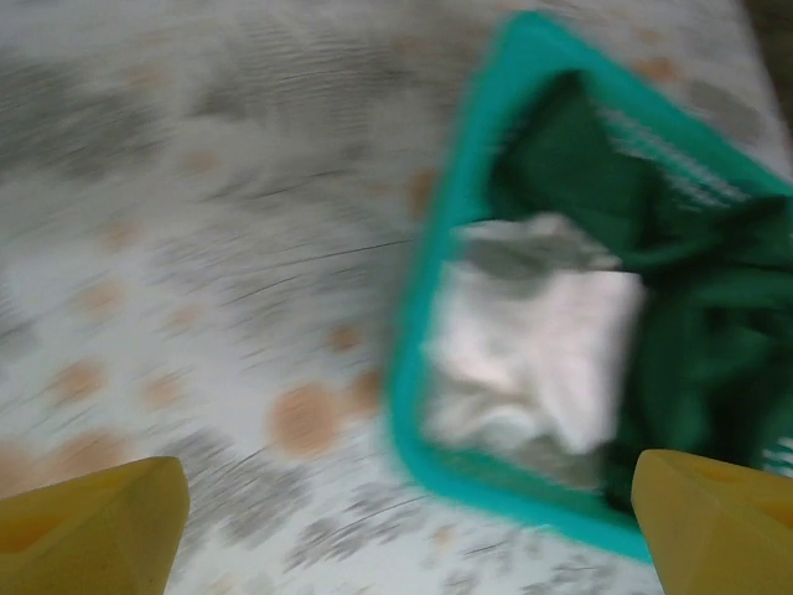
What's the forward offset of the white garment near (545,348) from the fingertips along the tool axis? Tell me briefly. About 15.4 centimeters along the axis.
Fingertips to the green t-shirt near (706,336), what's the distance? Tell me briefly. I'd put it at 25.5 centimeters.
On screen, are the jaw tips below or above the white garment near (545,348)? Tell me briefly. In the camera image, the jaw tips are below the white garment near (545,348).
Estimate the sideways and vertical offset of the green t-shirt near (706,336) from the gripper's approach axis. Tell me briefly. Shift 17.5 centimeters to the right and 6.9 centimeters down.
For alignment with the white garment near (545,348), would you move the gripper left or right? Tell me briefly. That's right.
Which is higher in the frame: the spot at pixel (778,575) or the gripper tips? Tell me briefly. In the frame, the gripper tips appear higher than the spot at pixel (778,575).
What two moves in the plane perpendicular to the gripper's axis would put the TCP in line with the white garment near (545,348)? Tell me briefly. Move 7.6 centimeters to the right and 6.7 centimeters down.
